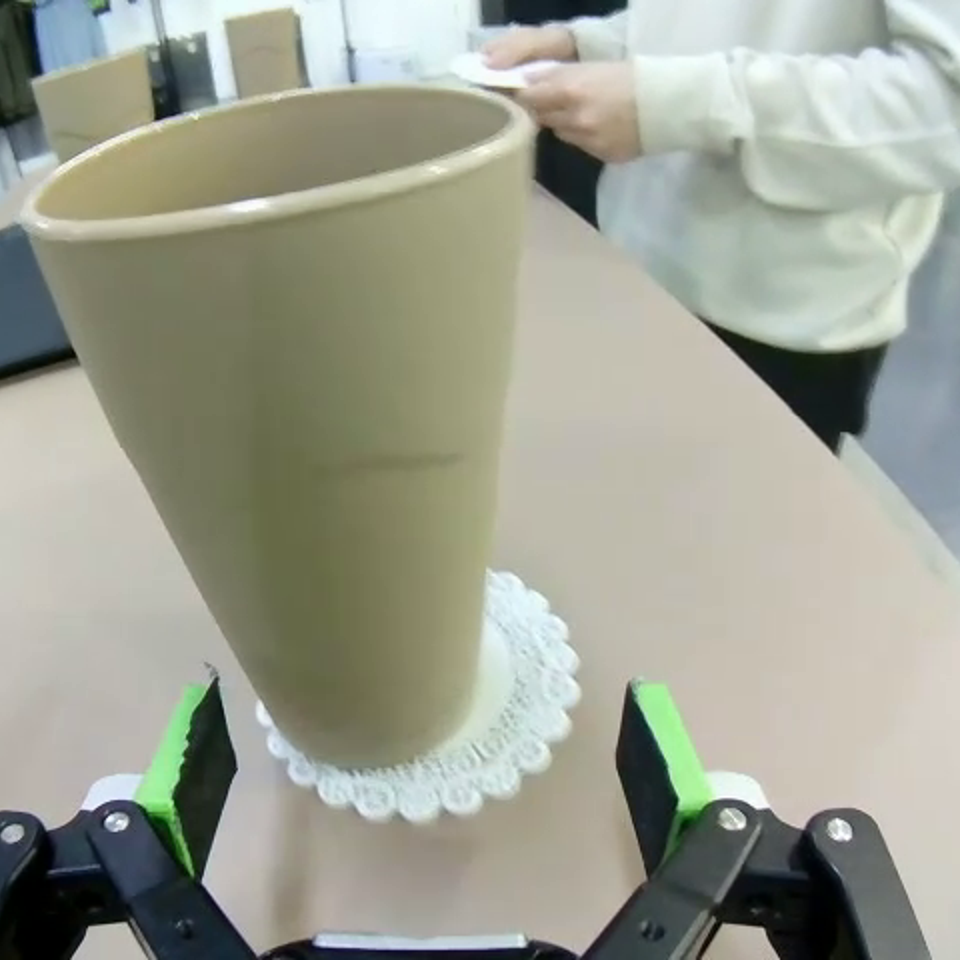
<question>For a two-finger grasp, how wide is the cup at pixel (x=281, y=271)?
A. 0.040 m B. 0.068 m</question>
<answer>B.</answer>
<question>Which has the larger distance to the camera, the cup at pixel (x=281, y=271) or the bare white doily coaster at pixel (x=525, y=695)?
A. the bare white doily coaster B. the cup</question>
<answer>A.</answer>
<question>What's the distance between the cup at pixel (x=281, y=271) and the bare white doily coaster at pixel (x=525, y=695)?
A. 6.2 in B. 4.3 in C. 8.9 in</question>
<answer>A.</answer>
